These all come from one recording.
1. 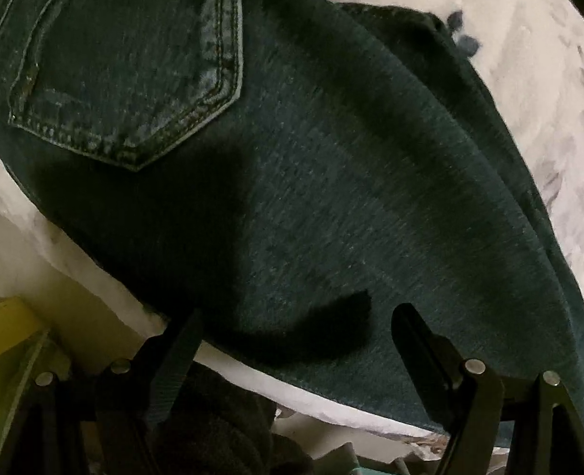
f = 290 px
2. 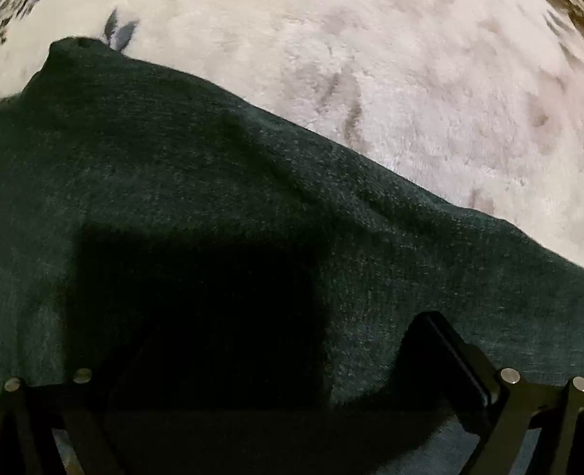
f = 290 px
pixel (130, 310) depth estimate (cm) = 9.8
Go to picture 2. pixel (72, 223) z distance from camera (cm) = 9.9
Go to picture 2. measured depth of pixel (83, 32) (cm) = 11.3
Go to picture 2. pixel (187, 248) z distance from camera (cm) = 10.3
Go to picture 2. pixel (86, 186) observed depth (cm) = 10.1
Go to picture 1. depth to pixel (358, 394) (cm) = 14.7
